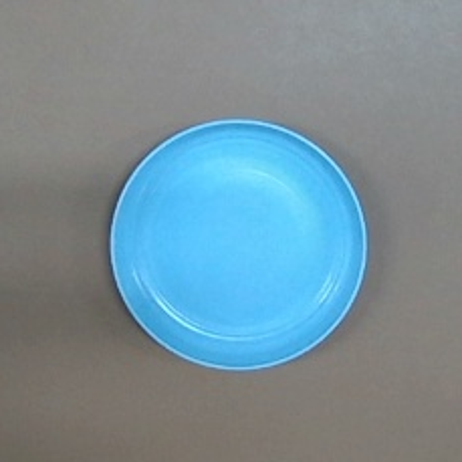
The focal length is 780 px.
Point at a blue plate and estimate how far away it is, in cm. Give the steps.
Pixel: (237, 235)
Edge pixels: (149, 155), (327, 333)
Size in the image = √((327 - 149)² + (333 - 155)²) = 252 px
Physical size ≈ 19.8 cm
Depth = focal length · physical size / size in the image = 780 · 19.8 / 252 = 61.3 cm
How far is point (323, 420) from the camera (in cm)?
65.0
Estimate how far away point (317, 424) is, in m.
0.65
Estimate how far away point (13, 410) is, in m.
0.66
